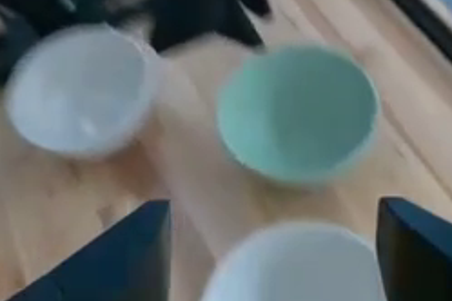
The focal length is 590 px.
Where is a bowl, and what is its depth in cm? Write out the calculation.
Position in the image: (296, 100)
Edge pixels: (218, 116), (378, 116)
Apparent size = 378 - 218 = 160 px
True size ~ 15.1 cm
Depth = focal length * true size / apparent size = 590 * 15.1 / 160 = 55.7 cm
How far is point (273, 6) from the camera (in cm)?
73.4
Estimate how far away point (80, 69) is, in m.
0.662
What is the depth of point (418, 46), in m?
0.664
